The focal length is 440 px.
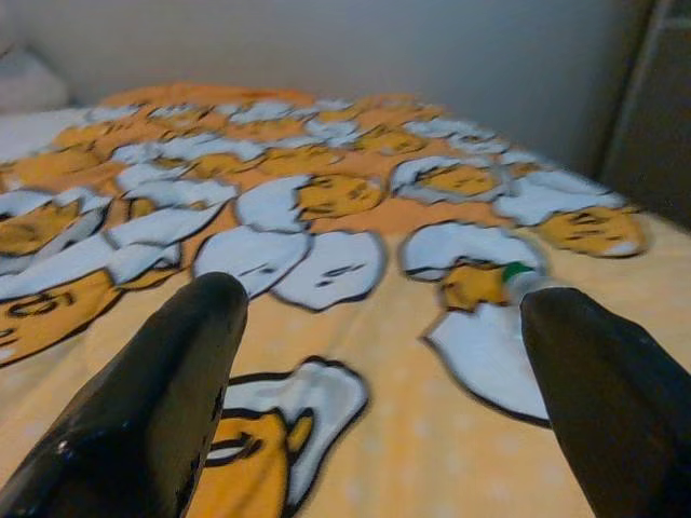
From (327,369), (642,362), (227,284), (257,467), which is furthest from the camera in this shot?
(327,369)

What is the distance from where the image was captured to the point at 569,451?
0.275 feet

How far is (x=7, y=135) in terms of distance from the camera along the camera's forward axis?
813mm

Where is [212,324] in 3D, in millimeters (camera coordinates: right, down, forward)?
(-25, 12, 80)

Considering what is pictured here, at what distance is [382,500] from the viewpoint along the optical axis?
0.680ft

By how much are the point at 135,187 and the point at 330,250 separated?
1.034 ft

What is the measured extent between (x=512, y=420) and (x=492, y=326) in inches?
3.09

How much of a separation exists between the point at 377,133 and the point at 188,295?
2.513ft

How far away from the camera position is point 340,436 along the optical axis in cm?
23.4

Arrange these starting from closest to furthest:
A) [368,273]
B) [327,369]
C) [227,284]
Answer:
[227,284]
[327,369]
[368,273]

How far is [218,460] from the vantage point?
0.715 feet

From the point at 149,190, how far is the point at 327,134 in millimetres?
363

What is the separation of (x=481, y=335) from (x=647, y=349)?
240 millimetres

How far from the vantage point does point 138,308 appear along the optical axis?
333mm

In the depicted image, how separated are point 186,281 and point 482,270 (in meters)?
0.252

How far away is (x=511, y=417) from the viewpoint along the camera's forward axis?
9.72 inches

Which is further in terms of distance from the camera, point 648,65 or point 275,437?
point 648,65

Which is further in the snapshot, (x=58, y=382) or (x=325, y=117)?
(x=325, y=117)

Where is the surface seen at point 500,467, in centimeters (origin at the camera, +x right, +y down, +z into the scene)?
(7.7, 10.6, 22.2)

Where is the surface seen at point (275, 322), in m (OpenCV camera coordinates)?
(-0.054, 0.045, 0.315)

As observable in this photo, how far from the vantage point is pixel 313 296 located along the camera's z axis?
34.2cm

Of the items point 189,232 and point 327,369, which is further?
point 189,232

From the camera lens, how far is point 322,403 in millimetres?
251
